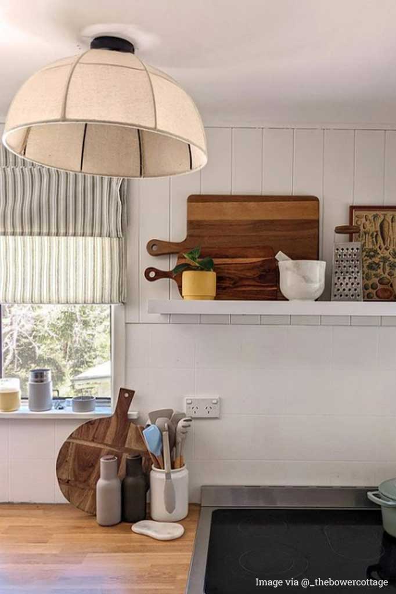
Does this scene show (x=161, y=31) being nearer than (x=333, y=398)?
Yes

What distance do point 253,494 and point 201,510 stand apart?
19 centimetres

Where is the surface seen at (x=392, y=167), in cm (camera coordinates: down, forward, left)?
(-46, 190, -69)

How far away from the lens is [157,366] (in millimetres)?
1913

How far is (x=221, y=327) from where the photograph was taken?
75.1 inches

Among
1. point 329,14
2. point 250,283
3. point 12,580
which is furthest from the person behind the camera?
point 250,283

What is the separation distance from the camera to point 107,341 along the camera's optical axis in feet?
6.57

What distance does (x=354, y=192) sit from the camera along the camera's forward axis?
1900 millimetres

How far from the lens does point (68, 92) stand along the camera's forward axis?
878 millimetres

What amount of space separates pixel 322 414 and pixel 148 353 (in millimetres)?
660

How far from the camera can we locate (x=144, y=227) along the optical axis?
1.91 meters

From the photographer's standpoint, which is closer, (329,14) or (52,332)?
(329,14)

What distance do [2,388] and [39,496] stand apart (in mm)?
414

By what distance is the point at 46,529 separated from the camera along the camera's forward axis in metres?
1.70

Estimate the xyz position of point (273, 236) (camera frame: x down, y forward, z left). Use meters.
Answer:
(-0.22, 1.89, -0.27)

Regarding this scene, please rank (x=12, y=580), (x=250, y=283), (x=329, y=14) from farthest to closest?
(x=250, y=283)
(x=12, y=580)
(x=329, y=14)

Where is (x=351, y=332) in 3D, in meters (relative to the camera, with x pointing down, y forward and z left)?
(0.13, 1.90, -0.55)

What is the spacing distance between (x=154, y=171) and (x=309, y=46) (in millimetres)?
484

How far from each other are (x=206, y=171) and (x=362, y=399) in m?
0.99

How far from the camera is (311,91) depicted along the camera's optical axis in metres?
1.59

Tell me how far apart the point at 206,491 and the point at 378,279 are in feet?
3.15

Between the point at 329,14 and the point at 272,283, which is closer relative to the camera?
the point at 329,14

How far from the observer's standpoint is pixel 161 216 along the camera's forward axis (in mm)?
1912
